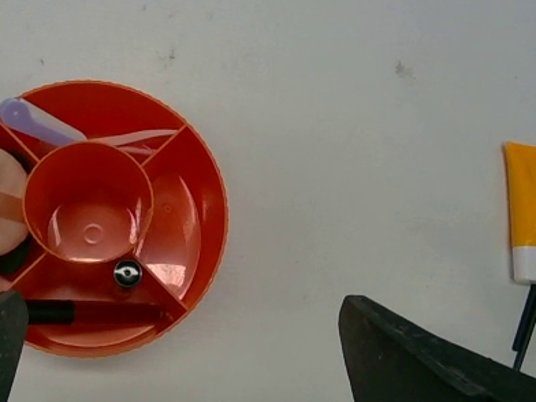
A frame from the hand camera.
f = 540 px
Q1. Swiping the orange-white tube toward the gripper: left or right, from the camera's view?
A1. Left.

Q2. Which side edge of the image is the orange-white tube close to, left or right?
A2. Right.

